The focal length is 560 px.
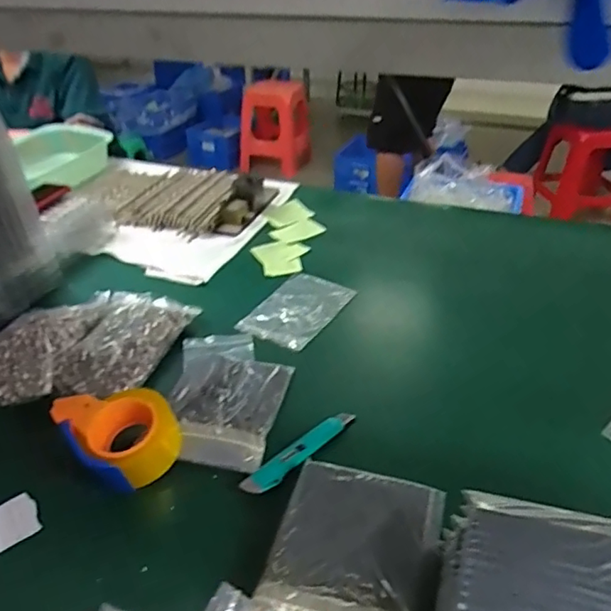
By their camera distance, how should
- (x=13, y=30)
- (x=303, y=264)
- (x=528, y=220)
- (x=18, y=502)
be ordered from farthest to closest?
1. (x=528, y=220)
2. (x=303, y=264)
3. (x=18, y=502)
4. (x=13, y=30)

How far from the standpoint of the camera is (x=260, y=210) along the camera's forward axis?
1.236 metres

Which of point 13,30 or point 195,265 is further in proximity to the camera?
point 195,265

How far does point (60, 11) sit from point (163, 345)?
1.562ft

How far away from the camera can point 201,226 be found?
1.151 m

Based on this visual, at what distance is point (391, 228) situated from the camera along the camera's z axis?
3.905 ft

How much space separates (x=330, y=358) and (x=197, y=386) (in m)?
0.222

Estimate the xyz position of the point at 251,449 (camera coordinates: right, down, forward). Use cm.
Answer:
(-6.4, 16.9, 65.6)

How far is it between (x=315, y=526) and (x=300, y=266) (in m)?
0.594

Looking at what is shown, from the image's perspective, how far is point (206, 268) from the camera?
1119 mm

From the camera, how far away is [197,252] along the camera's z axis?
1.124m

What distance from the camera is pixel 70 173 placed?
1408mm

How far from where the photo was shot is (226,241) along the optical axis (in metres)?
1.114

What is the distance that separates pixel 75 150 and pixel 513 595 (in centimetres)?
144.9

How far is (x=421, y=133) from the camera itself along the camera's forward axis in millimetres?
2627

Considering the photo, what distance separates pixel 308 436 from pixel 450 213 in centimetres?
71.9

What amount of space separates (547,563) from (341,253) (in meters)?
0.774

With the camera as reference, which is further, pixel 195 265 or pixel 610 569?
pixel 195 265

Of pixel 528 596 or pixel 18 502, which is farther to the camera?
pixel 18 502

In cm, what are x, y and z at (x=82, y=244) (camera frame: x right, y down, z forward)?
(-45.7, -12.5, 114.5)

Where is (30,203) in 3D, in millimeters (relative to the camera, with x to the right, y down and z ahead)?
(-453, -168, 918)

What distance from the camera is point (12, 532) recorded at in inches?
23.02

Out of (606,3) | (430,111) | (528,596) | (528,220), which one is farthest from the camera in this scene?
(430,111)
